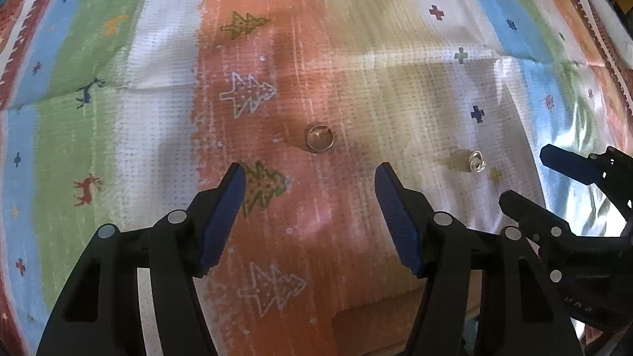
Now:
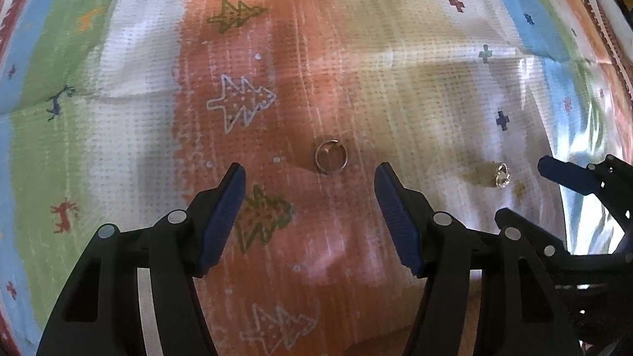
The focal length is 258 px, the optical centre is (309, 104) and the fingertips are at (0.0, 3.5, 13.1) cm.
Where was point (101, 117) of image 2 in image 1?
[129, 104]
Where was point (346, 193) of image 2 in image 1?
[333, 170]
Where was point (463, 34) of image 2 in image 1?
[440, 39]
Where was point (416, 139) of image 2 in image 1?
[393, 126]
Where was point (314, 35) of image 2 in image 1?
[308, 40]
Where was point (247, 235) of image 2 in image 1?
[249, 202]
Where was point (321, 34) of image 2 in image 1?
[314, 40]
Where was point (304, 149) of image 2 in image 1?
[299, 132]
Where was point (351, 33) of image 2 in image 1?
[340, 39]
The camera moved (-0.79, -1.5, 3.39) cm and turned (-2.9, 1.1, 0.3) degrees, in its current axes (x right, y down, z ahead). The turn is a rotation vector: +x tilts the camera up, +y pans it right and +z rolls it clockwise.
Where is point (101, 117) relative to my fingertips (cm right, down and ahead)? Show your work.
In image 1: (129, 104)
Lens distortion: too large to triangulate
Depth by eye ≈ 12.5 cm
Right of the camera ≈ -13.3 cm
Down from the camera ≈ 0.9 cm
From the fingertips = (right, down, depth) − fingertips = (-13.3, 0.9, 12.5) − (0.0, 3.5, 13.1) = (-13.3, -2.6, -0.6) cm
Between the fingers? no
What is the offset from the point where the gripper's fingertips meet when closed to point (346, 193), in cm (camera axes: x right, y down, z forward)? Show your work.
In image 1: (333, 170)
Lens distortion: too large to triangulate
Depth by eye ≈ 13.6 cm
Right of the camera ≈ 2.0 cm
Down from the camera ≈ 4.9 cm
From the fingertips = (right, down, depth) − fingertips = (2.0, 4.9, 13.6) − (0.0, 3.5, 13.1) = (2.0, 1.4, 0.5) cm
Between the fingers? maybe
